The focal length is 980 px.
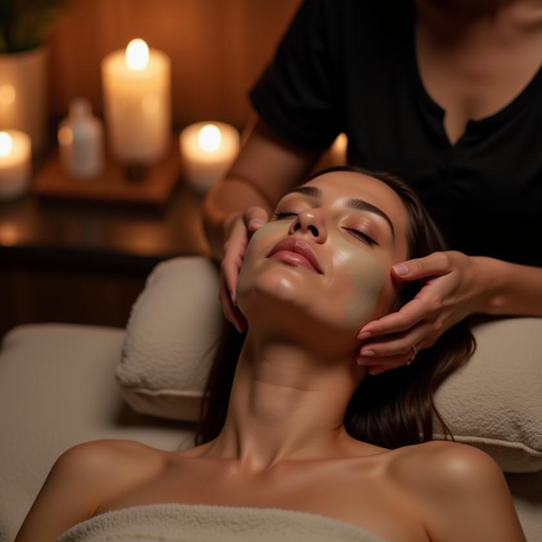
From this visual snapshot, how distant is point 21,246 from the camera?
2.10 m

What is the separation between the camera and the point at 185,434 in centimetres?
153

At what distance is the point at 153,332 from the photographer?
5.02 feet

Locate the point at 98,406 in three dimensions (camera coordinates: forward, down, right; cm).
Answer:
(158, 22, -28)

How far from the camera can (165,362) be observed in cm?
150

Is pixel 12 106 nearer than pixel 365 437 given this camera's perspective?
No

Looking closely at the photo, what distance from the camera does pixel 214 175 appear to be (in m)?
2.23

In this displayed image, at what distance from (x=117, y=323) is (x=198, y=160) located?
0.44m

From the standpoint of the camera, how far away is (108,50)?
2354 mm

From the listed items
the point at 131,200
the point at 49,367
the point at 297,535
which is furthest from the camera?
the point at 131,200

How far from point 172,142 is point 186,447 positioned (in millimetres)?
1055

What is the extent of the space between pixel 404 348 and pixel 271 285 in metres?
0.20

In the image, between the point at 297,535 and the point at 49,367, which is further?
the point at 49,367

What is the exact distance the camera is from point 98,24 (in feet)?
7.60

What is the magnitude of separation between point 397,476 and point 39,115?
148 cm

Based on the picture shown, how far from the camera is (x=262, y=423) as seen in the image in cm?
131

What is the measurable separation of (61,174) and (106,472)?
3.67ft

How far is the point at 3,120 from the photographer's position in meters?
2.31

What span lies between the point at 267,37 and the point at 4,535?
1.33m

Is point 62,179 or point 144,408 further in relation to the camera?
point 62,179

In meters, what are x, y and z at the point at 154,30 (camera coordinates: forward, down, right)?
(2.30, -0.56, -0.27)

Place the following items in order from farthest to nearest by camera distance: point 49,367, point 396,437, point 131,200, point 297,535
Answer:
1. point 131,200
2. point 49,367
3. point 396,437
4. point 297,535

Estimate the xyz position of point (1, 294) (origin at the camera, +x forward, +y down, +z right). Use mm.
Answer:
(2274, 53, -626)
